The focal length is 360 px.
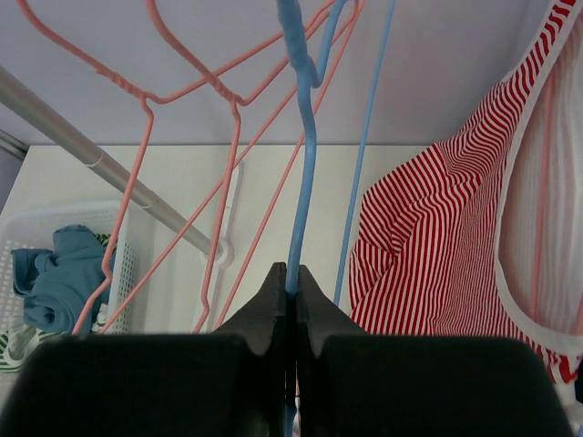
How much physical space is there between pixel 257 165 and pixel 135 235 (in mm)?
271

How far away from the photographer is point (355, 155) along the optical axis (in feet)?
2.22

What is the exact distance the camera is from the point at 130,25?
0.47 meters

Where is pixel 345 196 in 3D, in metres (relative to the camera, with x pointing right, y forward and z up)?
(0.092, 0.651, 0.048)

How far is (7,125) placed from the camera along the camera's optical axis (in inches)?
30.56

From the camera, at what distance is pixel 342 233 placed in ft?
2.06

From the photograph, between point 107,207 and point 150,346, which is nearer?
point 150,346

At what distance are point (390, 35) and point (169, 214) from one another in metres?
0.36

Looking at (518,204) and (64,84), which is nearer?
(518,204)

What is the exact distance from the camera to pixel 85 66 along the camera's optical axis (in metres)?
0.56

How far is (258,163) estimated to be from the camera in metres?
0.71

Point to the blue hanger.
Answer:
(306, 181)

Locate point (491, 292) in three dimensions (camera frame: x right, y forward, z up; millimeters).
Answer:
(187, 338, -67)

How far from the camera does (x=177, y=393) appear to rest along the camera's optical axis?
0.099ft

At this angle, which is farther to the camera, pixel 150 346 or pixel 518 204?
pixel 518 204

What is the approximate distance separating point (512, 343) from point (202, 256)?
625 mm

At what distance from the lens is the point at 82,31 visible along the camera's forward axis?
49.2 cm

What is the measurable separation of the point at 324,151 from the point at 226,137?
199mm
